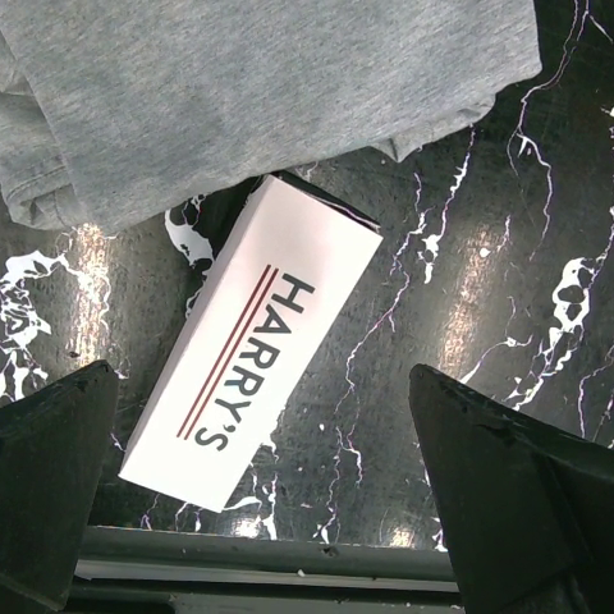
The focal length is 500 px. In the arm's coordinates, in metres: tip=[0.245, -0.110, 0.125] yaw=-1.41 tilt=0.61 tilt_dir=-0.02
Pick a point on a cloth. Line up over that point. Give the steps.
Cloth: at (119, 109)
Going straight down, the gripper lands at: (245, 307)
Error right in the image ≈ -0.052 m
Error up in the image ≈ 0.083 m
Image right, in the arm's axes = (cos(yaw), sin(yaw)) = (cos(-1.41), sin(-1.41)) = (0.160, -0.987)
Image up, in the arm's axes = (-sin(yaw), cos(yaw)) = (0.987, 0.160)
Move = error right × image right + error up × image up = -0.052 × (0.160, -0.987) + 0.083 × (0.987, 0.160) = (0.074, 0.065) m
Goal = tip + move = (0.245, -0.110) + (0.074, 0.065) = (0.319, -0.045) m
Distance to move = √(0.074² + 0.065²) = 0.098 m
Lined up to begin with (within 0.02 m)? 0.098 ≥ 0.02, so no
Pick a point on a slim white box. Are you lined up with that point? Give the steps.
Slim white box: at (298, 250)
Going straight down, the gripper lands at: (245, 307)
Error right in the image ≈ 0.023 m
Error up in the image ≈ 0.026 m
Image right, in the arm's axes = (cos(yaw), sin(yaw)) = (cos(-1.41), sin(-1.41)) = (0.160, -0.987)
Image up, in the arm's axes = (-sin(yaw), cos(yaw)) = (0.987, 0.160)
Move = error right × image right + error up × image up = 0.023 × (0.160, -0.987) + 0.026 × (0.987, 0.160) = (0.029, -0.019) m
Goal = tip + move = (0.245, -0.110) + (0.029, -0.019) = (0.274, -0.129) m
Distance to move = √(0.029² + (-0.019)²) = 0.035 m
Lined up (within 0.02 m)? 0.035 ≥ 0.02, so no
